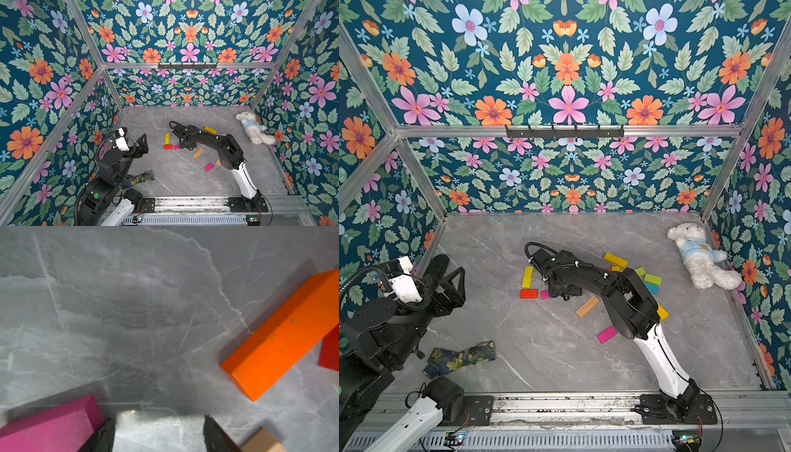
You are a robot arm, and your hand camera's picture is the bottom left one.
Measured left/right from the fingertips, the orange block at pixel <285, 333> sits 83 millimetres to the right.
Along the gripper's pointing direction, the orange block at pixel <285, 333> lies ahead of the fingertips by 21 millimetres.
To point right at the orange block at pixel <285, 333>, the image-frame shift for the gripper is up.
